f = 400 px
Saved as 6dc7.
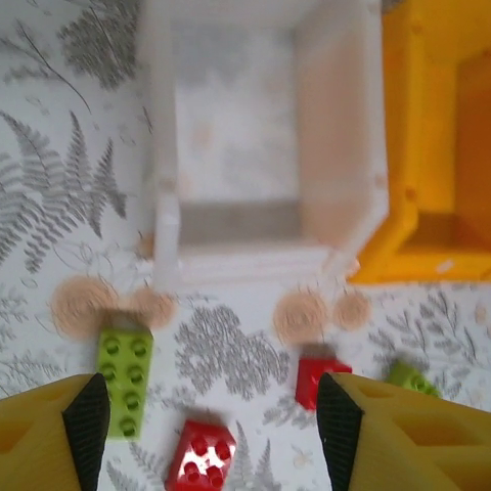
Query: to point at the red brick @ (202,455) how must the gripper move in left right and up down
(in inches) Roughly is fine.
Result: left: 0in and down: 6in
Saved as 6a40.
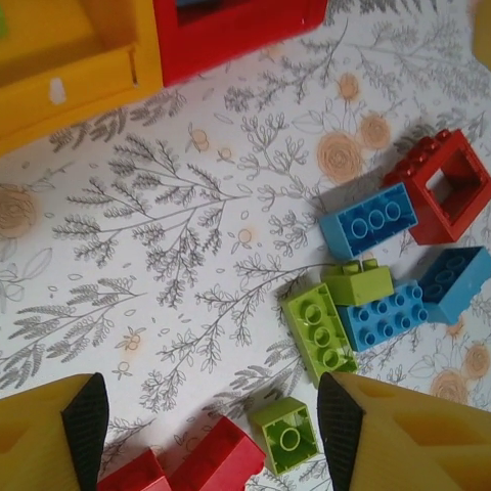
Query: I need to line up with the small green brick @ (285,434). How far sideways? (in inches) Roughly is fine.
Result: right: 2in
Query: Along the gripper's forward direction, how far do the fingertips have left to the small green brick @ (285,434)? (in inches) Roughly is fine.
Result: 4in
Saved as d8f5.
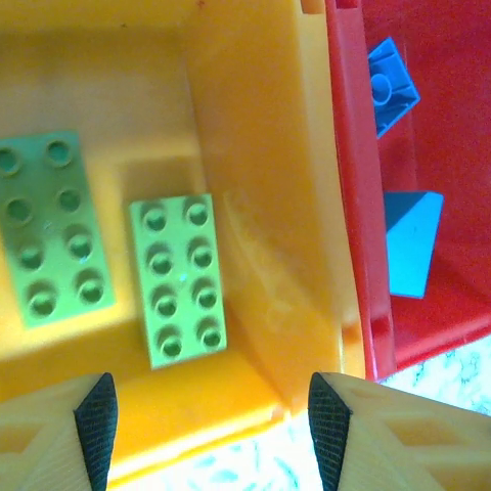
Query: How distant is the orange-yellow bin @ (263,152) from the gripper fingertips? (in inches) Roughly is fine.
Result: 3in
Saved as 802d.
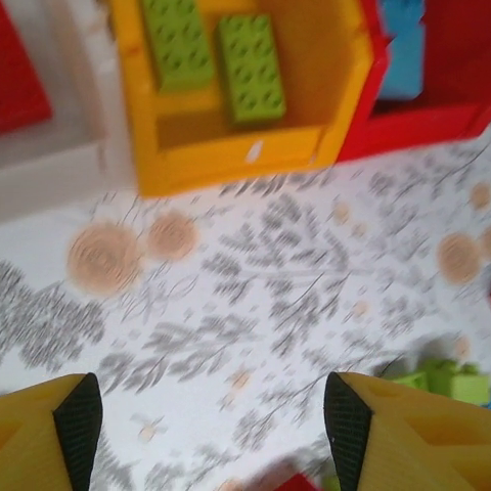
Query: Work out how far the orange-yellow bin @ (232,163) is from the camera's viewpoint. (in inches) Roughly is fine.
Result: 9in
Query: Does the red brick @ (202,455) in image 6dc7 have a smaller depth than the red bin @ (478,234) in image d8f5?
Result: no
